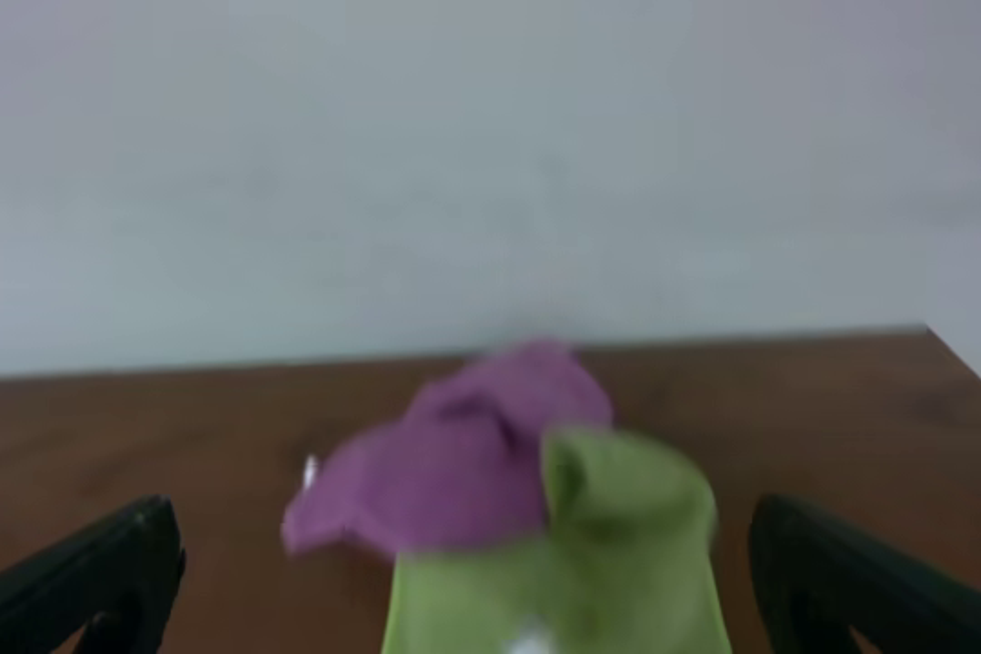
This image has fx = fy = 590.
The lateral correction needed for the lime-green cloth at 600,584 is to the right.
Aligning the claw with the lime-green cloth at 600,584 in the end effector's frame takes 72 millimetres to the right and 171 millimetres down.
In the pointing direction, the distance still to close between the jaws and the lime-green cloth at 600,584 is 144 millimetres.
